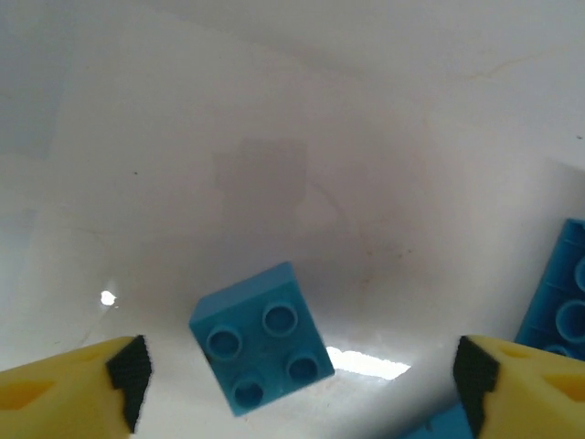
<question>In this picture, how far from the camera is the longer blue brick at (558, 293)? Measure in mm.</question>
<answer>Roughly 118mm from the viewpoint.</answer>
<question>How far back is the point at (501, 296) relative to the point at (517, 382), as seen by the camera? Measure in mm.</question>
<answer>Something like 58mm.</answer>
<question>Estimate the real-world distance between the point at (410, 128) and the small blue brick at (260, 349). Measure in mm.</question>
<answer>The distance is about 81mm.</answer>
<question>300mm — is the white counter at (366, 137) closer than that to the camera? Return a boolean.</question>
<answer>True</answer>
